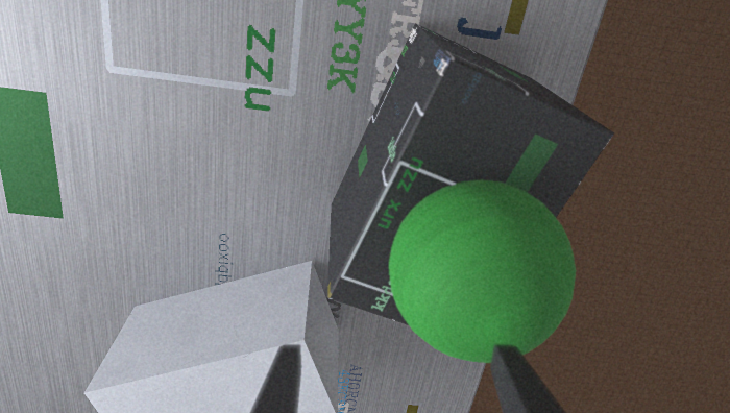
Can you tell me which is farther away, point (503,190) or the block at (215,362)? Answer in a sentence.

Between the block at (215,362) and point (503,190), the one that lies farther from the camera is the block at (215,362).

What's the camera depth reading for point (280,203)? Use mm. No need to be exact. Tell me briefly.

Measured from the camera, point (280,203) is 275 millimeters away.

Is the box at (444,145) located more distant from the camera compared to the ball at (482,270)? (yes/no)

Yes

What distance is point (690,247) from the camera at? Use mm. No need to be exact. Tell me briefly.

In camera coordinates, point (690,247) has a depth of 1336 millimeters.

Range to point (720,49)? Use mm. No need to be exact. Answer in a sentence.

In this image, the depth of point (720,49) is roughly 1110 millimeters.

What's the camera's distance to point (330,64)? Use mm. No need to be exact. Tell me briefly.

Point (330,64) is at a depth of 243 millimeters.

